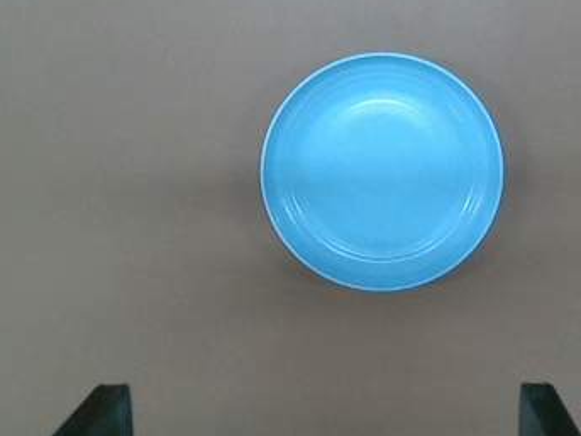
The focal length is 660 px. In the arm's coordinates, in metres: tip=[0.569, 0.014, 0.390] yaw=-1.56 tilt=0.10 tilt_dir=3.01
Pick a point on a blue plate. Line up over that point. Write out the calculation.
Blue plate: pixel (381, 168)
Where the gripper would land: (364, 137)
Error right in the picture ≈ 0.015 m
Error up in the picture ≈ -0.027 m
Picture right, in the arm's axes = (cos(yaw), sin(yaw)) = (cos(-1.56), sin(-1.56)) = (0.011, -1.000)
Picture up, in the arm's axes = (-sin(yaw), cos(yaw)) = (1.000, 0.011)
Move = error right × picture right + error up × picture up = 0.015 × (0.011, -1.000) + (-0.027) × (1.000, 0.011) = (-0.027, -0.015) m
Target = tip + move = (0.569, 0.014) + (-0.027, -0.015) = (0.542, -0.001) m
Length of the move = √((-0.027)² + (-0.015)²) = 0.031 m
Lined up already (within 0.02 m)? 0.031 ≥ 0.02, so no
